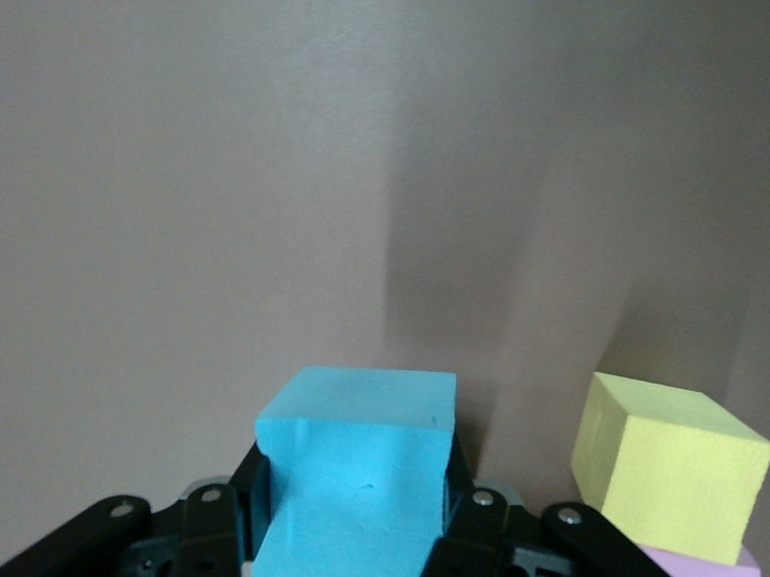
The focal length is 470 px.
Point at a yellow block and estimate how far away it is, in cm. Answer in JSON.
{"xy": [668, 462], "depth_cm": 20.6}
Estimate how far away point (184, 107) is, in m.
0.26
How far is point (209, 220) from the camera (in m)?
0.27
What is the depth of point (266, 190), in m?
0.26
